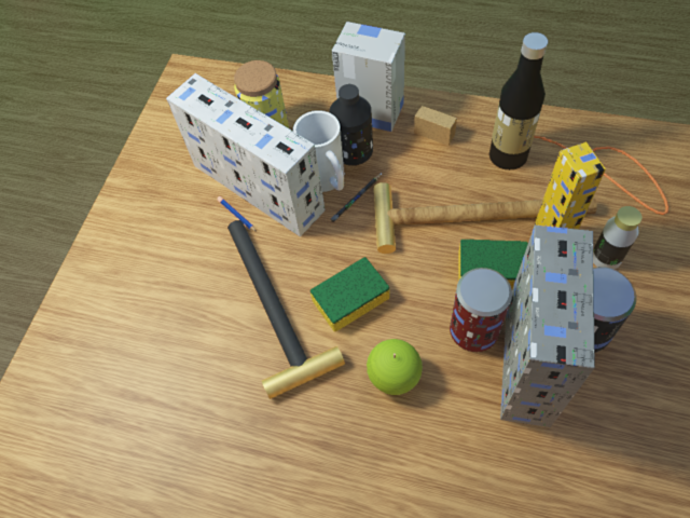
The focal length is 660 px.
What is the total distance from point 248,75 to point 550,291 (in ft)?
1.849

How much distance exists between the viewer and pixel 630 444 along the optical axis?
82.6cm

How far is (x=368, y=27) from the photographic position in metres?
1.003

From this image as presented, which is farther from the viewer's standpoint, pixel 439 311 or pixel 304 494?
pixel 439 311

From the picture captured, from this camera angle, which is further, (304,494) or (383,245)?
(383,245)

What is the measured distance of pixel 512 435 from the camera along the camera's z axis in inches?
33.04

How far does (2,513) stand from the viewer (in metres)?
0.828

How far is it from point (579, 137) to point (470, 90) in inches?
50.89

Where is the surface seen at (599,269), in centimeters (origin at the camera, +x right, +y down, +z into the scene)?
(31.3, 1.3, 82.4)

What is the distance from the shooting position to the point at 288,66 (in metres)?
2.411

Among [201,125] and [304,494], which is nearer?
[304,494]

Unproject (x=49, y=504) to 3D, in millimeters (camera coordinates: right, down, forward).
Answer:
(-375, 311, 830)

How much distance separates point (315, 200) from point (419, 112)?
231mm

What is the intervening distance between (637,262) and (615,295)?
172mm

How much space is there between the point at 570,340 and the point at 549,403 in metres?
0.124

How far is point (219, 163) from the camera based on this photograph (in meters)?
1.000

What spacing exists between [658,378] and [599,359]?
0.073 m

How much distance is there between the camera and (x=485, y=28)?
8.003 feet

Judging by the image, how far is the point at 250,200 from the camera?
1.028 m

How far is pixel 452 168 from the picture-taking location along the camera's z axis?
3.445 feet

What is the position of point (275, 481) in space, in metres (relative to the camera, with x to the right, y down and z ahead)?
(-0.087, 0.279, 0.828)
